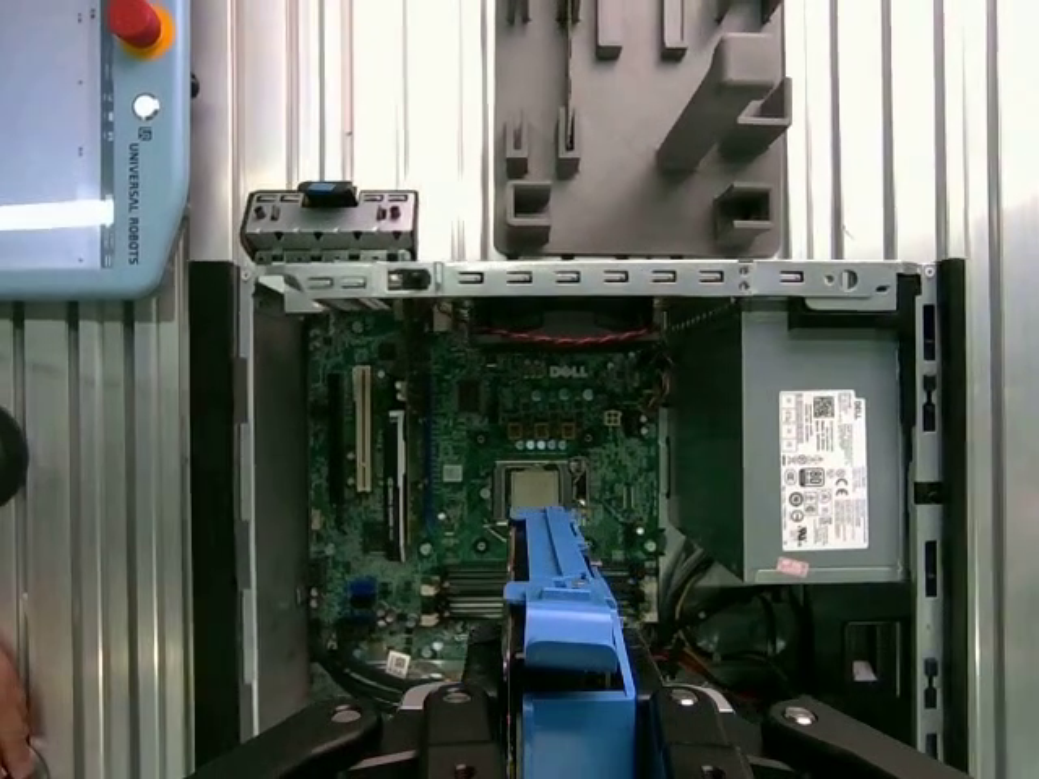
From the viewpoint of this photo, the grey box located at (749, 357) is 0.31 m away.
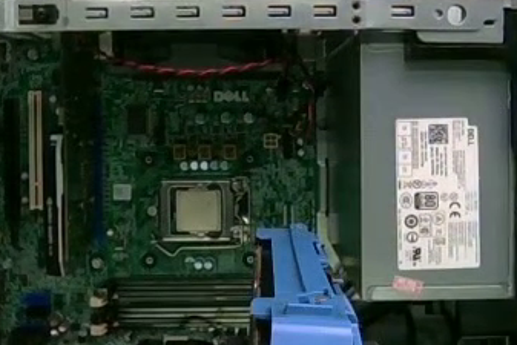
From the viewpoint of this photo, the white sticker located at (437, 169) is 0.31 m away.
